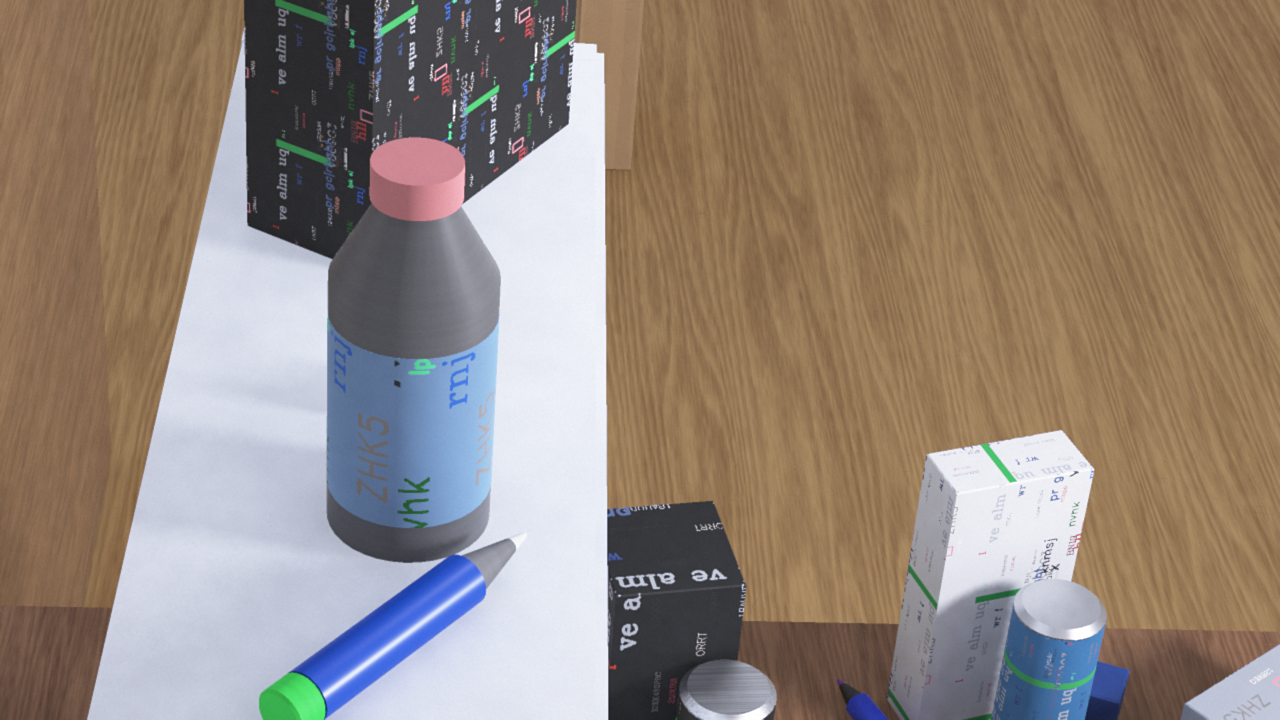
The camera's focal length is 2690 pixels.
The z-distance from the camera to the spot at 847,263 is 349 cm.
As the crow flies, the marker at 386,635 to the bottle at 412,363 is 9 cm.
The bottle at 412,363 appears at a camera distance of 86 cm.
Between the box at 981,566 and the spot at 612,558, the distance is 23 cm.
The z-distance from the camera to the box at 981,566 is 156 cm.
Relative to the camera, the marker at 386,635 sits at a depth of 85 cm.
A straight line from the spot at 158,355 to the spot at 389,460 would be 238 cm long.
